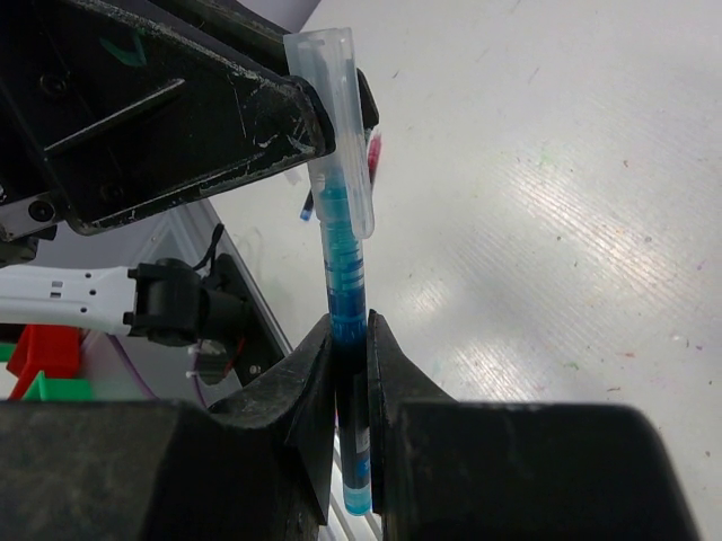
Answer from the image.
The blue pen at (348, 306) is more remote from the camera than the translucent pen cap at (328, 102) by 21 mm.
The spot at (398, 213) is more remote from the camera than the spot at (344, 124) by 377 mm.
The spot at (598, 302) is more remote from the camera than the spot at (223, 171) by 235 mm.
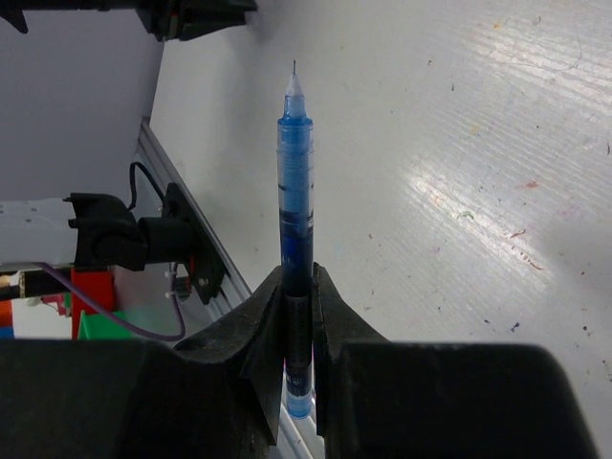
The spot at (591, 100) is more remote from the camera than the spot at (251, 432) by 107 mm.
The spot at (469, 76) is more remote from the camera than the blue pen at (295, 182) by 124 mm.
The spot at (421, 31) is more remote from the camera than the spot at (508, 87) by 41 mm.
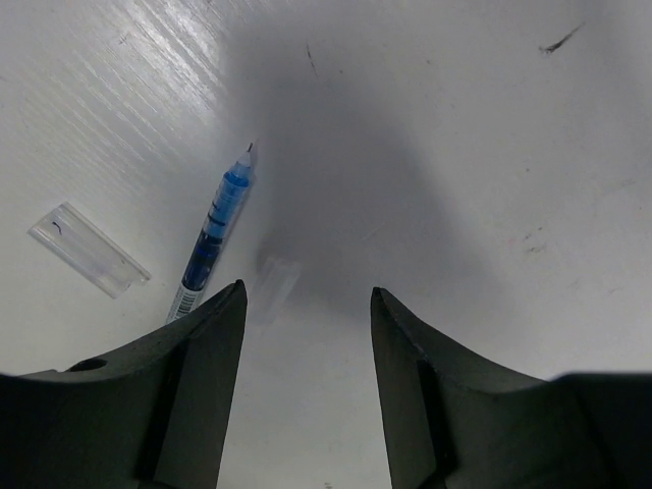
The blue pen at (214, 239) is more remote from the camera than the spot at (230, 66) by 26 mm.
